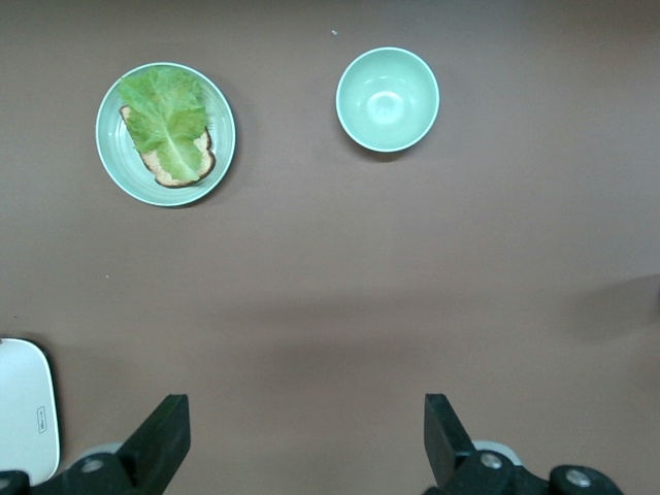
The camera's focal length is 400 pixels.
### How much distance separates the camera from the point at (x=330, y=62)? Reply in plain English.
0.571 meters.

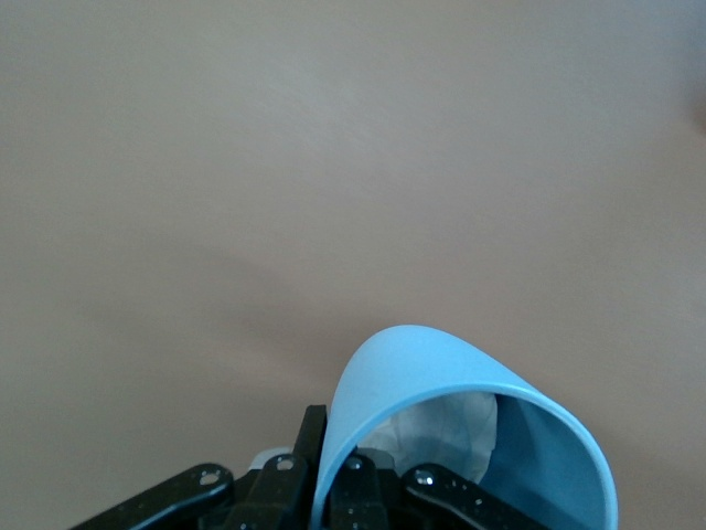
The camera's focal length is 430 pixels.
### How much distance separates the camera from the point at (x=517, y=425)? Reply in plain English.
0.154 meters.

